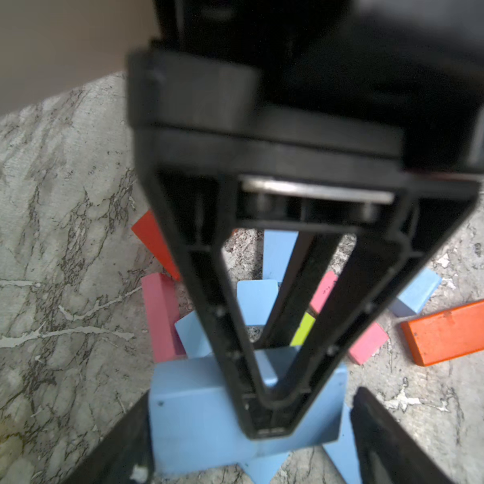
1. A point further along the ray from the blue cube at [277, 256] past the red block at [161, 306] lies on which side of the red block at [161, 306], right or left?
Left.
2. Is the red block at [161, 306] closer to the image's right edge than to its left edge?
No.
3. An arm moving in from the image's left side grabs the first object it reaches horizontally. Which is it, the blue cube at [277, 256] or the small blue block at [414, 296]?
The blue cube.
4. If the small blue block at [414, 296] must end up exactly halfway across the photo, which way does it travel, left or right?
Left.
